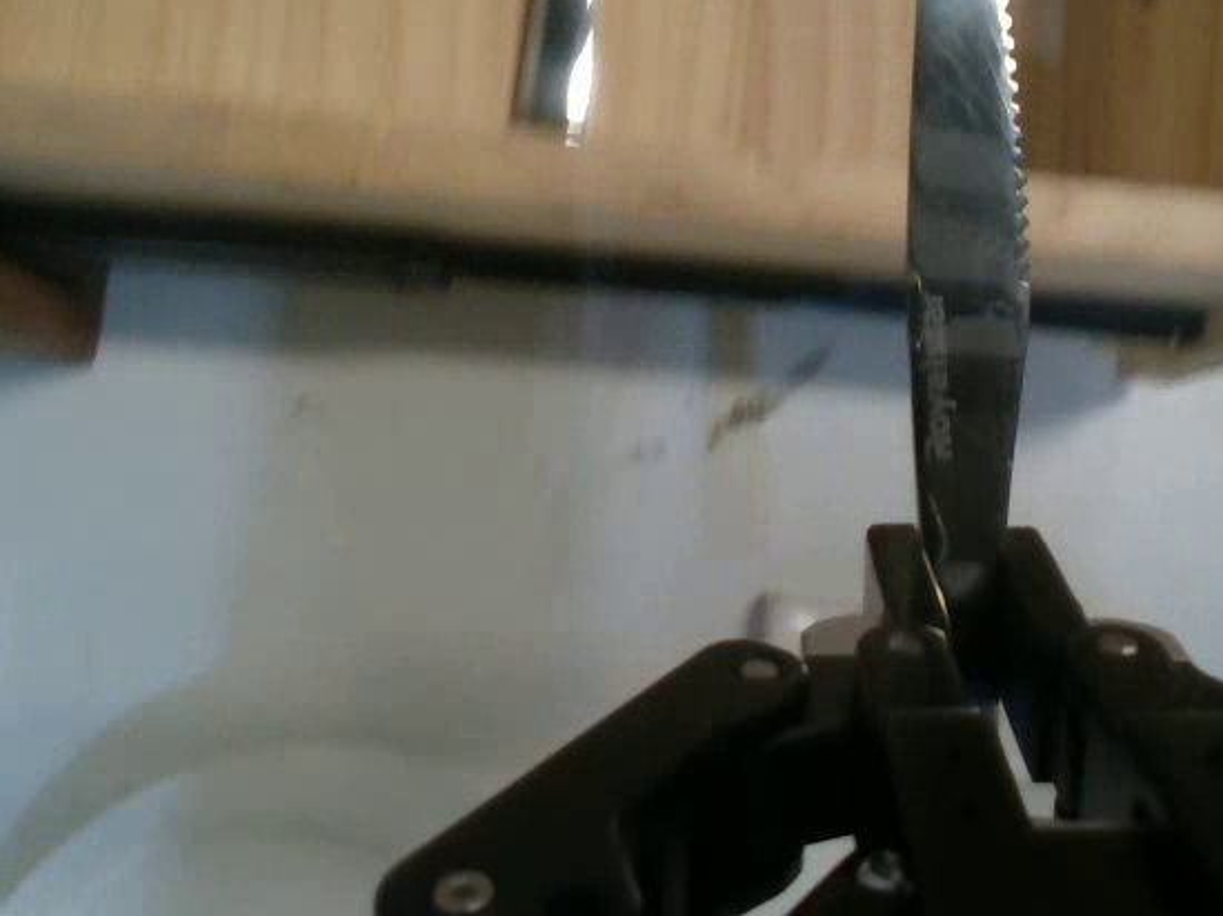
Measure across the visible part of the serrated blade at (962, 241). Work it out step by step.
Actual size ≈ 1.4 cm
Edge pixels: (910, 241), (1023, 241)
Apparent size = 1023 − 910 = 113 px
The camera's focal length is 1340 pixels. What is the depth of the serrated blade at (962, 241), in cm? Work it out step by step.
Distance from the camera = focal length × actual size ÷ apparent size = 1340 × 1.4 ÷ 113 = 16.6 cm
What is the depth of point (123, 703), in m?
0.371
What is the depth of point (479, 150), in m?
0.292
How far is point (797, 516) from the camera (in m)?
0.395
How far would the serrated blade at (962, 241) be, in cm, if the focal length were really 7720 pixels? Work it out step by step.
Distance from the camera = focal length × actual size ÷ apparent size = 7720 × 1.4 ÷ 113 = 95.6 cm
